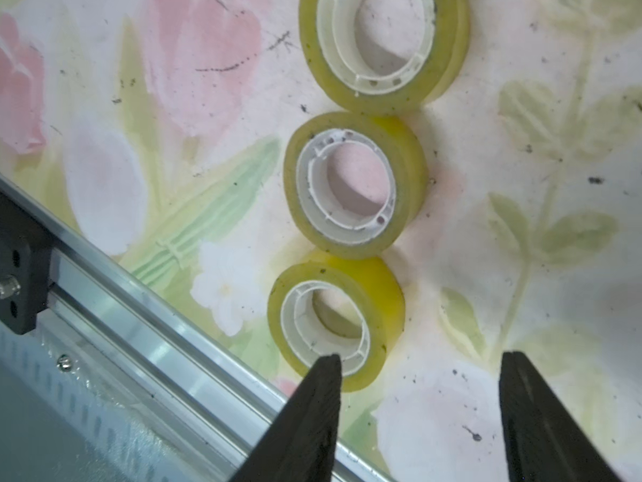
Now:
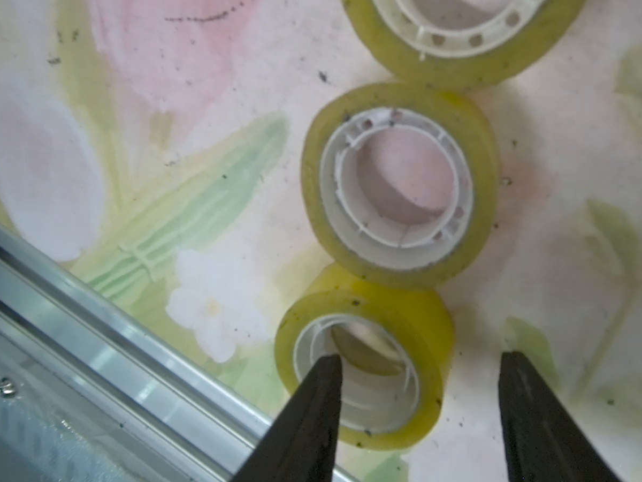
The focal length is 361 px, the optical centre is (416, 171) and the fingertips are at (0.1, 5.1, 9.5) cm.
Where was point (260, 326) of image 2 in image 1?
[261, 303]
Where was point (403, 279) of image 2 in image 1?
[354, 250]
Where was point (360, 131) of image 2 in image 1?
[324, 145]
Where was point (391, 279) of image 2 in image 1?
[346, 251]
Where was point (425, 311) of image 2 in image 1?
[373, 276]
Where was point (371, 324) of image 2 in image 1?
[334, 288]
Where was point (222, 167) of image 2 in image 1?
[234, 176]
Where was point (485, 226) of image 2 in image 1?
[408, 209]
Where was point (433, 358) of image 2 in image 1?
[379, 311]
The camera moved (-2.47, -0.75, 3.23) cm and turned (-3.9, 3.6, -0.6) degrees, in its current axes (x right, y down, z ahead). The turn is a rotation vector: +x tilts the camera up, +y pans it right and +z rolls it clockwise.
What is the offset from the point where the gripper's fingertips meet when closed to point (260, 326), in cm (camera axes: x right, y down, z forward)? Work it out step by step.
Same point in image 1: (261, 303)
Lens distortion: small
Without the rotation = (261, 303) rotated by (3.9, -3.6, 0.6) degrees = (236, 277)
Disparity in y = 277 - 326 = -49 px
Pixels from centre = 277 - 171 = 106 px
Depth = (focal length * move down - pixels from centre * move ahead) / disparity = (361 * (-0.75) - 106 * 3.23) / (-49) = (-270.75 - 342.38) / (-49) = -613.13 / (-49) = 12.5 cm
Right of the camera: about -5.4 cm
Down from the camera: about 5.0 cm
Offset = (right, down, depth) - fingertips = (-5.4, 5.0, 12.5) - (0.1, 5.1, 9.5) = (-5.5, -0.1, 3.0) cm
Would closing now pinch that exact spot? no
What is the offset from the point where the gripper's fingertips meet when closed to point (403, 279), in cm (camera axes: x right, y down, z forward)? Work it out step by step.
Same point in image 1: (354, 250)
Lens distortion: small
Without the rotation = (354, 250) rotated by (3.9, -3.6, 0.6) degrees = (331, 225)
Disparity in x = 331 - 403 = -72 px
Pixels from centre = 331 - 416 = -85 px
Depth = (focal length * move right - pixels from centre * move ahead) / disparity = (361 * (-2.47) - (-85) * 3.23) / (-72) = (-891.67 - (-274.55)) / (-72) = -617.12 / (-72) = 8.6 cm
Right of the camera: about -0.3 cm
Down from the camera: about 2.4 cm
Offset = (right, down, depth) - fingertips = (-0.3, 2.4, 8.6) - (0.1, 5.1, 9.5) = (-0.4, -2.7, -0.9) cm
Would closing now pinch that exact spot? no
